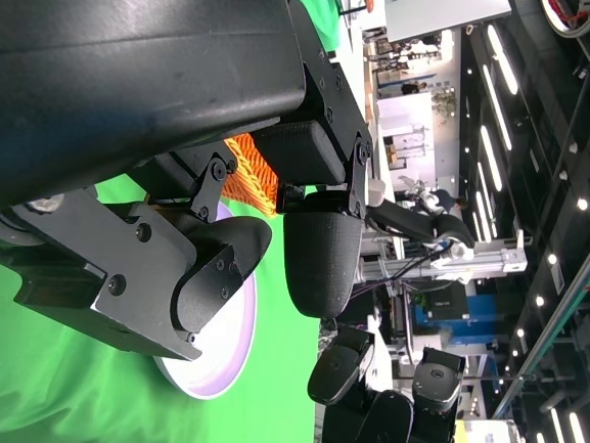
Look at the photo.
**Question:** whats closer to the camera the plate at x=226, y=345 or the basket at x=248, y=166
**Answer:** basket

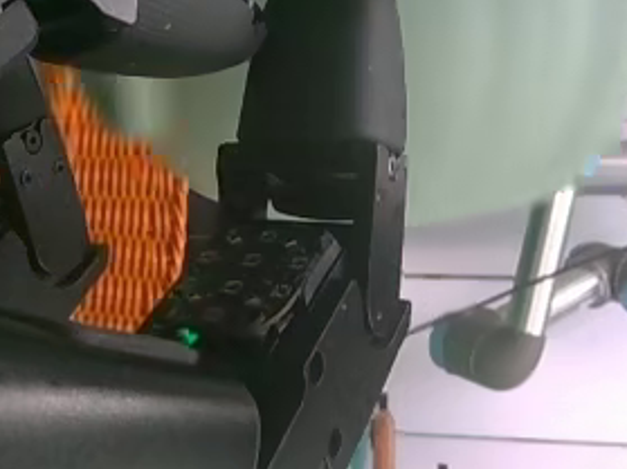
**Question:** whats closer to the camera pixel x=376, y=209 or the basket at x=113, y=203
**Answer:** pixel x=376, y=209

